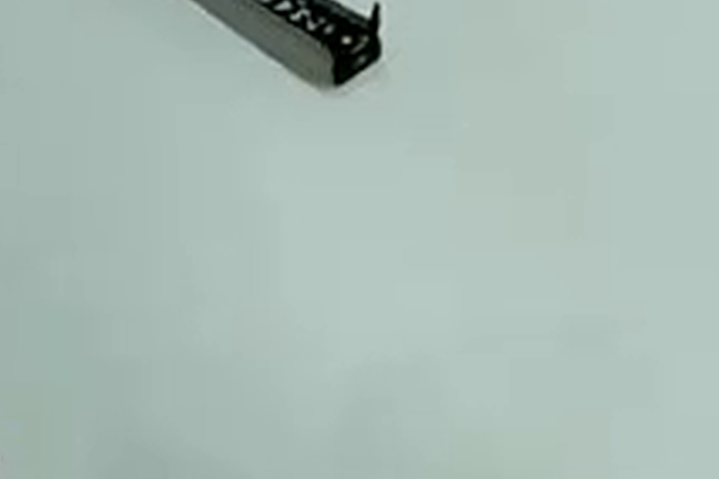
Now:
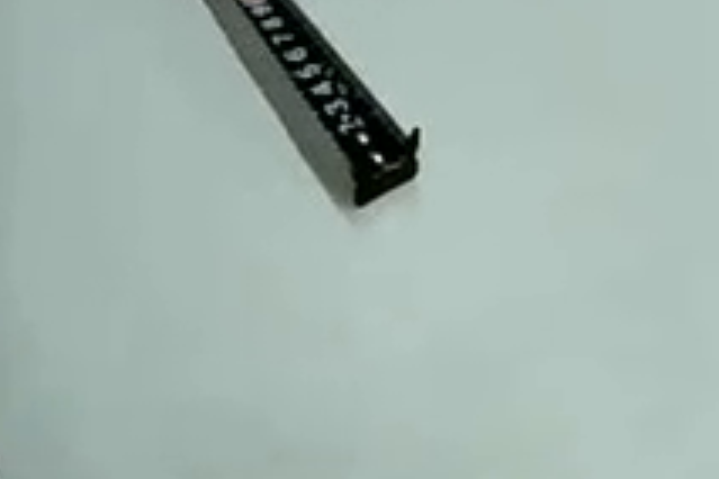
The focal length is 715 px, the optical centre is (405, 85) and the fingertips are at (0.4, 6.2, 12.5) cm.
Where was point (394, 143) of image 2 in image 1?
[356, 27]
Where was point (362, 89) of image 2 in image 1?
out of view
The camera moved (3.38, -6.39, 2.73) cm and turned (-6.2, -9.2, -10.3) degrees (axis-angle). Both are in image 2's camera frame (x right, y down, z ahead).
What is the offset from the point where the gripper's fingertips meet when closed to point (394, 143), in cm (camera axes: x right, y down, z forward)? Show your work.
In image 1: (356, 27)
Lens distortion: small
With the camera's turn undone = (356, 27) rotated by (6.2, 9.2, 10.3) degrees = (489, -50)
Disparity in y = -50 - 143 = -193 px
Pixels from centre = -50 - 85 = -135 px
Depth = (focal length · move down - pixels from centre · move ahead) / disparity = (715 · (-6.39) - (-135) · 2.73) / (-193) = (-4568.85 - (-368.55)) / (-193) = -4200.3 / (-193) = 21.8 cm
Right of the camera = (x - centre x) · depth / focal length = (394 - 405) · 21.8 / 715 = -0.3 cm
Down from the camera = (y - centre y) · depth / focal length = (143 - 85) · 21.8 / 715 = 1.8 cm
From the fingertips = (right, down, depth) - fingertips = (-0.3, 1.8, 21.8) - (0.4, 6.2, 12.5) = (-0.7, -4.4, 9.3) cm
Between the fingers? no
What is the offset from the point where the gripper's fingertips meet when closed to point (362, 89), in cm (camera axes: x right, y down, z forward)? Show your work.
In image 1: out of view, so can't triangulate
Depth by eye ≈ 24.1 cm
Right of the camera = (x - centre x) · depth / focal length = (362 - 405) · 24.1 / 715 = -1.4 cm
Down from the camera = (y - centre y) · depth / focal length = (89 - 85) · 24.1 / 715 = 0.1 cm
From the fingertips = (right, down, depth) - fingertips = (-1.4, 0.1, 24.1) - (0.4, 6.2, 12.5) = (-1.8, -6.1, 11.6) cm
Between the fingers? no
